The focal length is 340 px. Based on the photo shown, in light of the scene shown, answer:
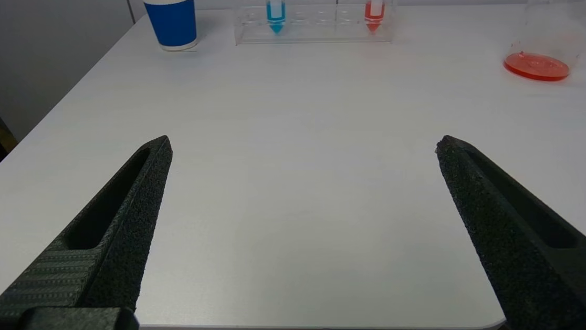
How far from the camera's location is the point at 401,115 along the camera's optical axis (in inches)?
14.54

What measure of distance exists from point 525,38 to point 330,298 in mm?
408

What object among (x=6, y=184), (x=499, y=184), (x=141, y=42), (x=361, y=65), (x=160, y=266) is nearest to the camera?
(x=499, y=184)

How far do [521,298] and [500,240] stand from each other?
0.014 meters

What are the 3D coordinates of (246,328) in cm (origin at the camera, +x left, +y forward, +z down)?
(2.9, 20.6, 9.9)

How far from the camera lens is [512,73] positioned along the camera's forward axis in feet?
1.443

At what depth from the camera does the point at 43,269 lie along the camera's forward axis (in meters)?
0.067

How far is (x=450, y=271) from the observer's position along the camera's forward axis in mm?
233

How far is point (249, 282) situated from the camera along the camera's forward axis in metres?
0.226

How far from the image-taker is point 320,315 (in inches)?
8.31

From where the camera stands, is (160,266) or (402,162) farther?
(402,162)

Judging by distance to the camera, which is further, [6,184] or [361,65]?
[361,65]

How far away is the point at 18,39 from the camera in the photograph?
688 mm

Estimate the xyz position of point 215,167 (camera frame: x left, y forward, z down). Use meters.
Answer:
(0.072, 0.309, 0.002)

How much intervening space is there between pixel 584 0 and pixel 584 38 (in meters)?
0.046

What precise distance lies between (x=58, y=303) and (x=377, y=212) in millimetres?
237

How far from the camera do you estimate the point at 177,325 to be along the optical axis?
0.206 meters

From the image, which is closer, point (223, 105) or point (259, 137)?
point (259, 137)

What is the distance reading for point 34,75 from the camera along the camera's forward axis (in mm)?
750

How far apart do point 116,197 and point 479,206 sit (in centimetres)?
10.0

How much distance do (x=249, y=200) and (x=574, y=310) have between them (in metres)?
0.231

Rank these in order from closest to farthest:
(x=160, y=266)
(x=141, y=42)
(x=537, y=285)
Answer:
(x=537, y=285) < (x=160, y=266) < (x=141, y=42)

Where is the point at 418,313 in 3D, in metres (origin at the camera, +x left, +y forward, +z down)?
(-0.076, 0.212, 0.091)
